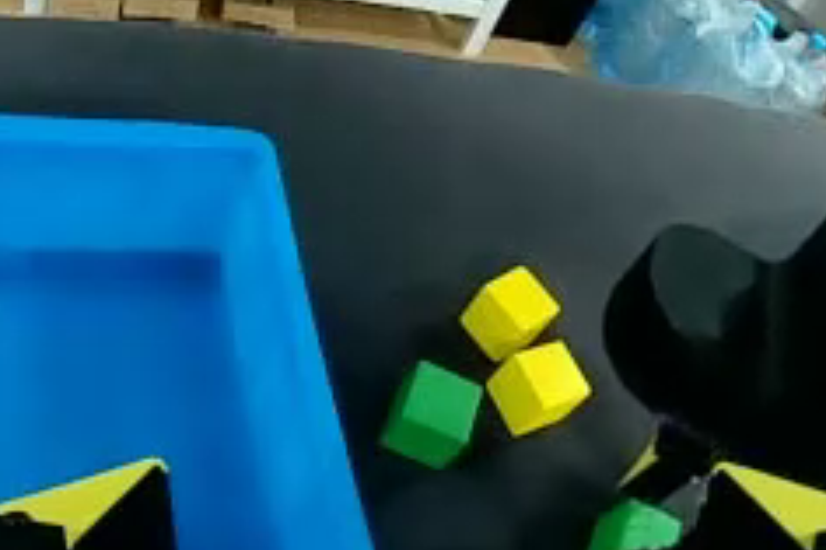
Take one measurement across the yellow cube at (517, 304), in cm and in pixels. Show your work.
Actual size ~ 4.4 cm
Edge pixels: (477, 345), (542, 280)
Size in the image = sqrt((542 - 477)**2 + (345 - 280)**2) = 92 px
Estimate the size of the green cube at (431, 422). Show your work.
Actual size ~ 3.8 cm
Edge pixels: (414, 458), (454, 376)
Size in the image = sqrt((454 - 414)**2 + (458 - 376)**2) = 91 px
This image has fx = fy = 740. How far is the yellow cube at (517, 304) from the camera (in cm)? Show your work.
Distance from the camera = focal length * actual size / size in the image = 740 * 4.4 / 92 = 35.4 cm
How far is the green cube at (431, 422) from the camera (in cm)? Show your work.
Distance from the camera = focal length * actual size / size in the image = 740 * 3.8 / 91 = 30.9 cm
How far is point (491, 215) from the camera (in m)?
0.424
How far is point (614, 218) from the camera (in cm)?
47.0
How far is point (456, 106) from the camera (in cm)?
48.1
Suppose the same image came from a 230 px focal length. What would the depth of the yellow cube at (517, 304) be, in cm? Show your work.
Distance from the camera = focal length * actual size / size in the image = 230 * 4.4 / 92 = 11.0 cm
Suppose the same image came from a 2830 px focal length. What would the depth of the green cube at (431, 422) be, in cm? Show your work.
Distance from the camera = focal length * actual size / size in the image = 2830 * 3.8 / 91 = 118.2 cm
